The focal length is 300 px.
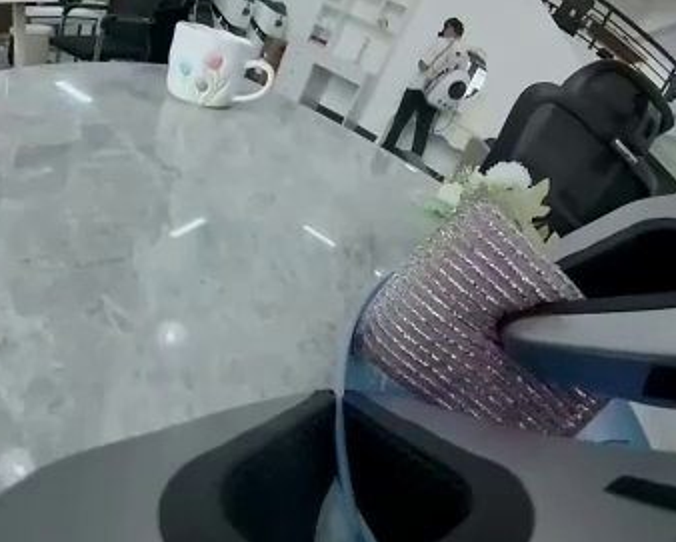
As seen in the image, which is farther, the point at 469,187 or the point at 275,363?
the point at 469,187

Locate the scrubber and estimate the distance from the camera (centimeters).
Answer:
(473, 317), 11.6 centimeters

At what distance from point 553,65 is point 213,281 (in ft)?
12.963

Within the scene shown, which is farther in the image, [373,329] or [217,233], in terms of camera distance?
[217,233]

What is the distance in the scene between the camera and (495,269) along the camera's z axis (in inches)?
4.30

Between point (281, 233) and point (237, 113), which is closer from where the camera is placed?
point (281, 233)

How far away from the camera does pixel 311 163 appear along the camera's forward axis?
1.083 feet

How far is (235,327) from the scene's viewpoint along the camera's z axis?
14.1cm

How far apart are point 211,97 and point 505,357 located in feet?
1.279

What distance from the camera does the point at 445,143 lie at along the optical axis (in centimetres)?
300.7

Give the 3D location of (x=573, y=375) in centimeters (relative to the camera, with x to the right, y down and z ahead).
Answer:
(8.6, 4.0, 9.3)

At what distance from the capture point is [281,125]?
386 mm

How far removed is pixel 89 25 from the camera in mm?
1116

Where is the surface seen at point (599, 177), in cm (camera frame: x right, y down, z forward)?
(63.6, -21.7, 57.8)

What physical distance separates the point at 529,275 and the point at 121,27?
2279 millimetres

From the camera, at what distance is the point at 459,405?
0.443ft

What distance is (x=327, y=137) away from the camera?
428mm

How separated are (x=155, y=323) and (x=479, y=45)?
12.296 ft
